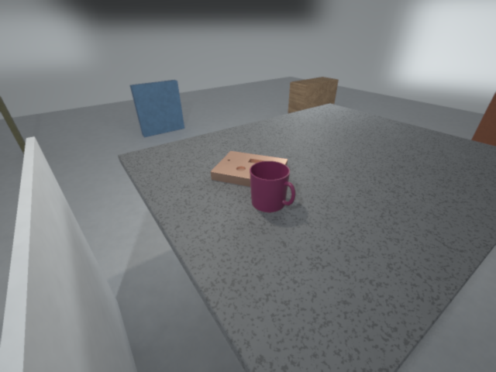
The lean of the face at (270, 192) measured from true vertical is 3°.
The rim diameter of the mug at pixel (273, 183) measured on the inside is 4 inches.
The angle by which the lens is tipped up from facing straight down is 57°.
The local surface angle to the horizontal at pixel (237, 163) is 2°.
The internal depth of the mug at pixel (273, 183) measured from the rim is 4 inches.
